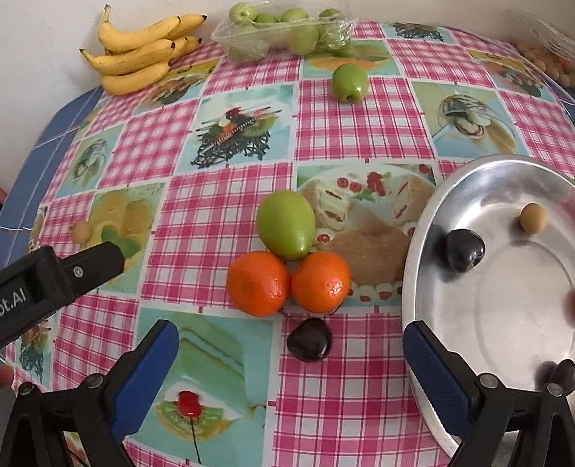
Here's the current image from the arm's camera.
Input: how far away is the point at (x=468, y=74) from the camera in this shot
(Unit: centimetres)
Output: Estimated at 24.5 cm.
Input: What's the distance to the point at (x=373, y=464) from the camera position? (Unit: centimetres)
Output: Approximately 11.9 cm.
Input: Taking depth into account, what's the distance between the point at (x=265, y=267) and the point at (x=355, y=190)? (Unit: centimetres)
Output: Looks like 9.6 cm.
Input: Next, the distance between the point at (x=288, y=78) and the point at (x=373, y=464). (Unit: centimetres)
Output: They're about 36.6 cm apart.
